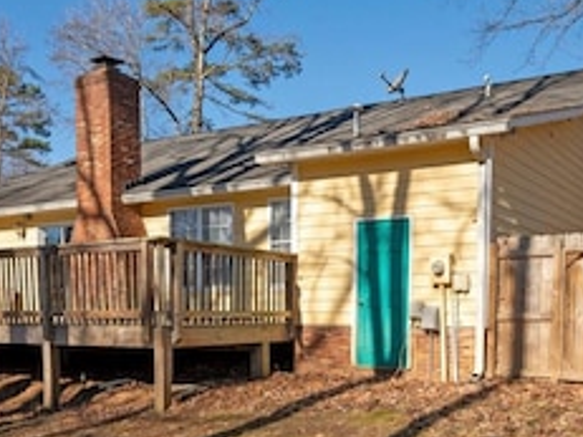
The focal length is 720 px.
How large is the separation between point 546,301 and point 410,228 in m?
2.06

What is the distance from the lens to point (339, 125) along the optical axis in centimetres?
1409

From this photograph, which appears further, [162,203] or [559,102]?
[162,203]

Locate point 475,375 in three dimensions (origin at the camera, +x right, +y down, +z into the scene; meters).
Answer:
(2.42, 2.07, 9.63)

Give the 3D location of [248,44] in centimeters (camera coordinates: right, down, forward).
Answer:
(-160, -634, 2624)

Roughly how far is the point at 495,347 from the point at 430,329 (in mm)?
874

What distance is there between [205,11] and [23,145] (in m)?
12.8

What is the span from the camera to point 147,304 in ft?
28.6

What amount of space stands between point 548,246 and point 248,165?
5410mm

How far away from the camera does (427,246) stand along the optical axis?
1013 cm

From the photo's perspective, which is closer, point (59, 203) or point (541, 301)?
point (541, 301)

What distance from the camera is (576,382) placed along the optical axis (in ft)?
29.8

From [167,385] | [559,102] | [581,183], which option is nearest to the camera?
[167,385]

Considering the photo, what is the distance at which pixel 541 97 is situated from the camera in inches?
455

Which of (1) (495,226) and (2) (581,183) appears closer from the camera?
(1) (495,226)

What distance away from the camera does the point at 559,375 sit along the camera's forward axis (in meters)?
9.17

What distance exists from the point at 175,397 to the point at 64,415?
143cm

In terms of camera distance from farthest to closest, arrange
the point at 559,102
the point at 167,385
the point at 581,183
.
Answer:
the point at 581,183 → the point at 559,102 → the point at 167,385

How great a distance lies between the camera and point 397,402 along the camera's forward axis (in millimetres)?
8505

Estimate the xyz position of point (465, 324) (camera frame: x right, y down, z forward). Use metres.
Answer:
(2.33, 1.43, 9.81)

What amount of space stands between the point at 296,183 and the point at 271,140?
3567 mm

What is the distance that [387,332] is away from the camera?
409 inches

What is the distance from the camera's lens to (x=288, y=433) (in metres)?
7.44
